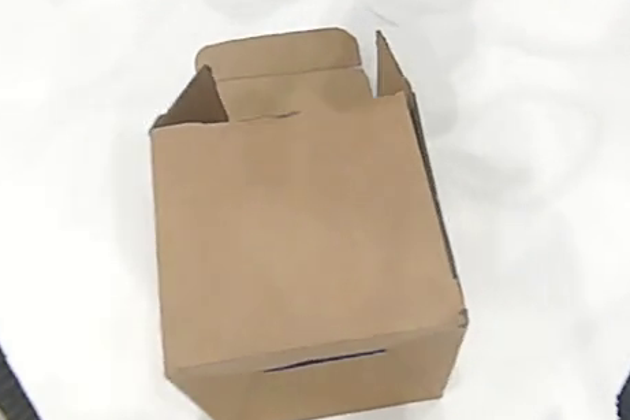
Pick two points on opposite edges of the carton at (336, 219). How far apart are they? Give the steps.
True size ≈ 8.1 cm
Edge pixels: (156, 249), (439, 202)
Apparent size = √((439 - 156)² + (249 - 202)²) = 287 px
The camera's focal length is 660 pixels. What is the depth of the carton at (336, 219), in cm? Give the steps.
Depth = focal length × true size / apparent size = 660 × 8.1 / 287 = 18.6 cm
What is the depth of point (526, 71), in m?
0.309
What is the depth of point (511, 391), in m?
0.243
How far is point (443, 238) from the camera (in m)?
0.181
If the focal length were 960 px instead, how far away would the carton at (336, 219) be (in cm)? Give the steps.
Depth = focal length × true size / apparent size = 960 × 8.1 / 287 = 27.1 cm
